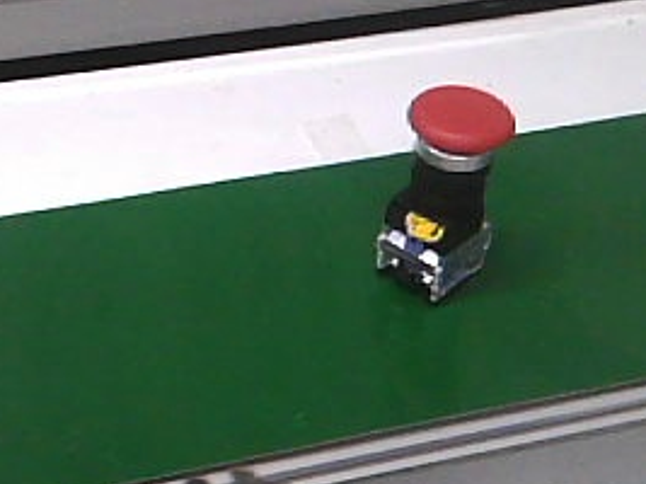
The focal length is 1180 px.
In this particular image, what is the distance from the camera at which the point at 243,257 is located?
0.475 m

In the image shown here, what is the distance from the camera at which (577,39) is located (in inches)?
29.20

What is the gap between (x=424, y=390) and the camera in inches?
16.85

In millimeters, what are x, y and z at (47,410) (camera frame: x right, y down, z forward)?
(-97, 59, 409)

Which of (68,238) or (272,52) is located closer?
(68,238)

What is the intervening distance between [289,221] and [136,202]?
0.065m

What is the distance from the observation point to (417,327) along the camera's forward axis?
45.2cm

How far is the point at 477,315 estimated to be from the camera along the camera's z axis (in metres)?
0.458

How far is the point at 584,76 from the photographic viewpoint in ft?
2.340

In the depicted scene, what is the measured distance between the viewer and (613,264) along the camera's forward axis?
0.486 meters

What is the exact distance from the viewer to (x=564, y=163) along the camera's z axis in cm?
53.3

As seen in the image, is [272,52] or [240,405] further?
[272,52]

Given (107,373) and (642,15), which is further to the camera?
(642,15)

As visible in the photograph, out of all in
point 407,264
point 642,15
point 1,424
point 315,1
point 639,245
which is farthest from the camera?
point 642,15

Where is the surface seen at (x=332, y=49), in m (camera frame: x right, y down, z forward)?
(0.005, -0.115, 0.718)

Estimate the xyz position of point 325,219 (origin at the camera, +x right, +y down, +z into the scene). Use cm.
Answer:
(0.1, -0.9, 49.5)

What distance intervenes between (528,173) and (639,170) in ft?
0.160

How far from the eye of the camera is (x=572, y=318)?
1.511ft

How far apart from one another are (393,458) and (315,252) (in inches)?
3.85

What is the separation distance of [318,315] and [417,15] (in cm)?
34.1

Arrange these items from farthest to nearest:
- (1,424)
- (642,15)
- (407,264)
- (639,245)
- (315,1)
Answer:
1. (642,15)
2. (315,1)
3. (639,245)
4. (407,264)
5. (1,424)

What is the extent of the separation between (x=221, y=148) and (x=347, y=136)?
0.070m

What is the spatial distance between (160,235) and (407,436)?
0.136 metres
